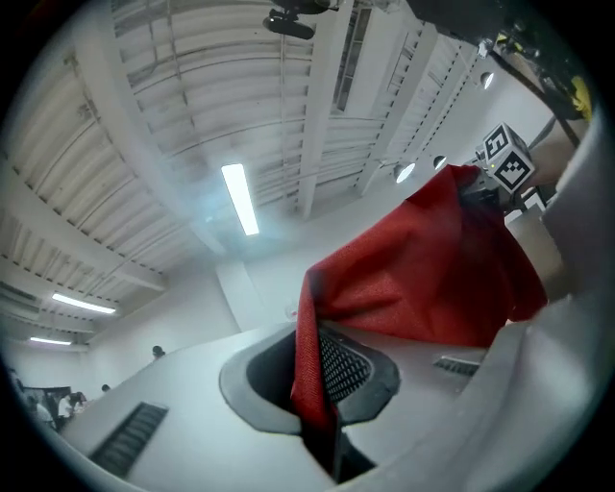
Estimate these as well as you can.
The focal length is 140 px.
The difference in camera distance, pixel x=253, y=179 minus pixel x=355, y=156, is -0.76 metres.
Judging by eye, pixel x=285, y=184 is 2.44 metres from the camera.
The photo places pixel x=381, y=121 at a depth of 2.16 metres.
